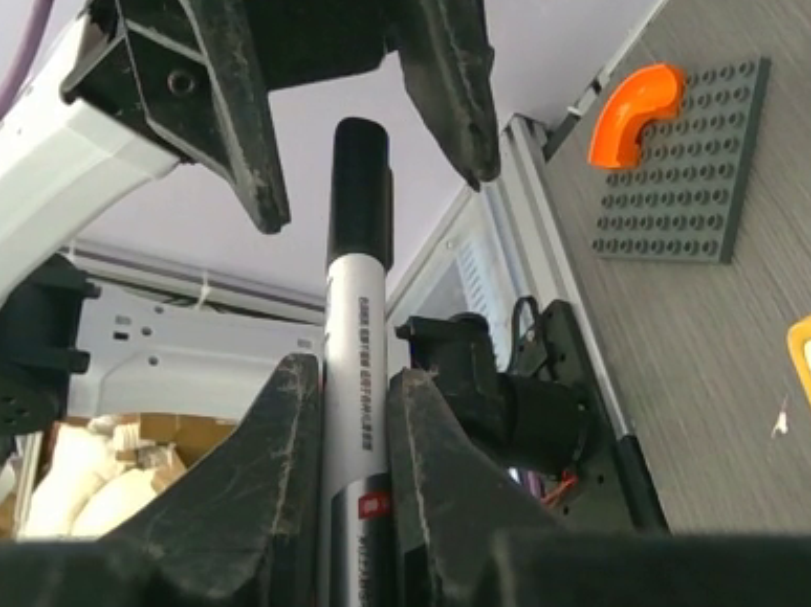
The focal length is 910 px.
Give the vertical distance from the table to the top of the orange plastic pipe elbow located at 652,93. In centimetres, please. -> 2.9 cm.
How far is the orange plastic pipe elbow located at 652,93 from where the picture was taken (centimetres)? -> 61.0 cm.
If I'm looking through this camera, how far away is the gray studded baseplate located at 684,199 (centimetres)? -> 57.8 cm.
